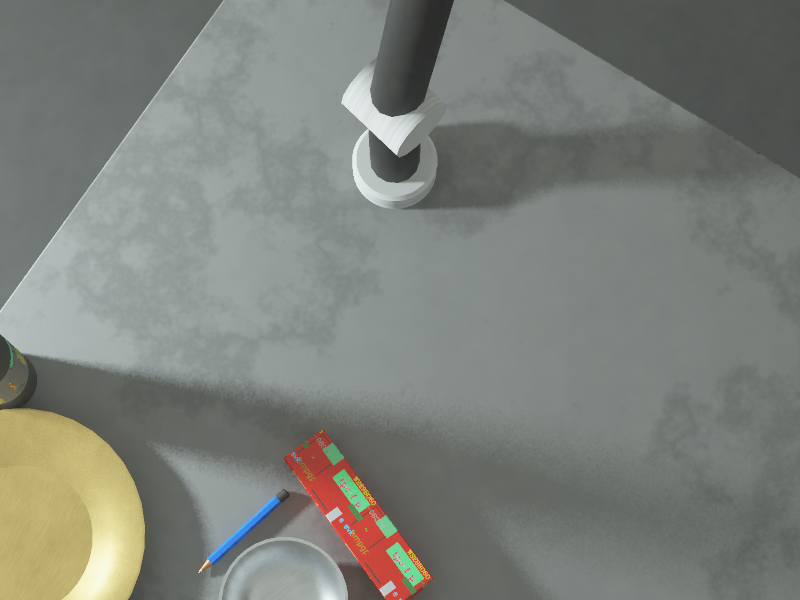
What depth would a depth sensor at the camera report for the pencil at pixel x=245, y=529? Use a full sentence.

The pencil at pixel x=245, y=529 appears at a camera distance of 1.60 m.

What depth would a depth sensor at the camera report for the box at pixel x=358, y=518? Use a full sentence.

The box at pixel x=358, y=518 appears at a camera distance of 1.58 m.

What depth would a depth sensor at the camera report for the point at x=499, y=33? Use a full sentence.

The point at x=499, y=33 appears at a camera distance of 1.73 m.

What depth would a depth sensor at the camera report for the point at x=371, y=187? Use a full sentence.

The point at x=371, y=187 appears at a camera distance of 1.65 m.

What depth would a depth sensor at the camera report for the point at x=26, y=548? Use a full sentence.

The point at x=26, y=548 appears at a camera distance of 1.61 m.

What depth would a depth sensor at the camera report for the point at x=14, y=572? Use a full sentence.

The point at x=14, y=572 appears at a camera distance of 1.60 m.

At what distance from the camera does the point at x=371, y=374 appear? Use a full sentence.

The point at x=371, y=374 appears at a camera distance of 1.65 m.

Distance from the pencil at pixel x=245, y=529 to the point at x=371, y=374? Use a full sentence.

The real-world distance between the point at x=371, y=374 and the pencil at pixel x=245, y=529 is approximately 0.19 m.

